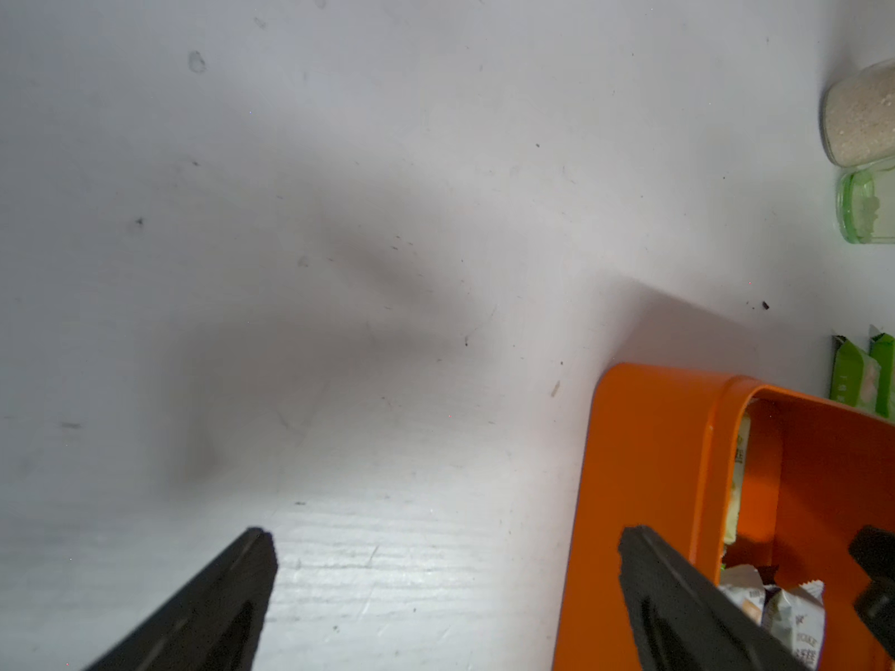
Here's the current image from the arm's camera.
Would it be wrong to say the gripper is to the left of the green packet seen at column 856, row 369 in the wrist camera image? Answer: No
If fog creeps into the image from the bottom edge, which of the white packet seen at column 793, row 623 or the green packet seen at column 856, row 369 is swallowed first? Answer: The white packet
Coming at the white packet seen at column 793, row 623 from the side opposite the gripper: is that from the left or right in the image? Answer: Right
